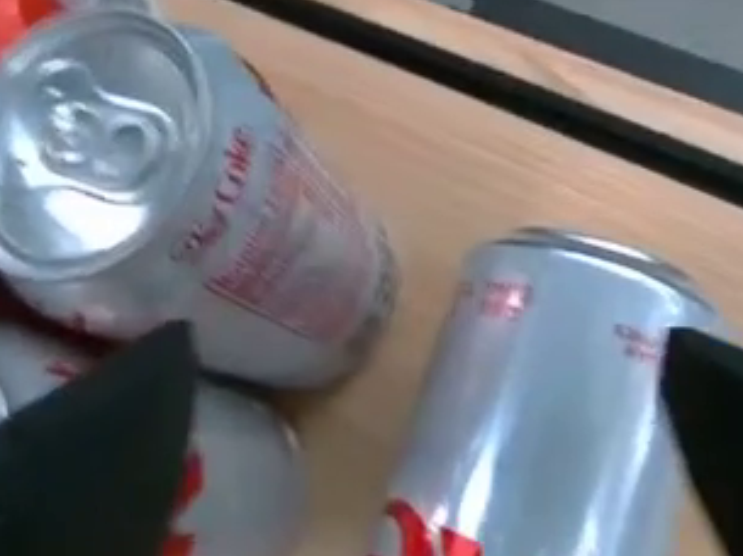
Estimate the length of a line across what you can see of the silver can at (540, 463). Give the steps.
True size ~ 5.9 cm
Endpoints: (413, 432), (677, 498)
Apparent size = sqrt((677 - 413)**2 + (498 - 432)**2) = 272 px
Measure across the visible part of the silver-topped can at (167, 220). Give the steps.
True size ~ 5.8 cm
Endpoints: (64, 324), (280, 108)
Apparent size = sqrt((280 - 64)**2 + (324 - 108)**2) = 305 px
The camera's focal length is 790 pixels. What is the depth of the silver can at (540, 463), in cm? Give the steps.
Distance from the camera = focal length * true size / apparent size = 790 * 5.9 / 272 = 17.1 cm
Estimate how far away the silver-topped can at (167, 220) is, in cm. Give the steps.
Distance from the camera = focal length * true size / apparent size = 790 * 5.8 / 305 = 15.0 cm
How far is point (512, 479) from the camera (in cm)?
16.3
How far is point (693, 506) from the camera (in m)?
0.209
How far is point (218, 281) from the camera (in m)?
0.151
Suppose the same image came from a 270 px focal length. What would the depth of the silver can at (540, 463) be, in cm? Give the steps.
Distance from the camera = focal length * true size / apparent size = 270 * 5.9 / 272 = 5.9 cm
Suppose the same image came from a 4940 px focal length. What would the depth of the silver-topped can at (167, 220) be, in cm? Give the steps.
Distance from the camera = focal length * true size / apparent size = 4940 * 5.8 / 305 = 93.9 cm
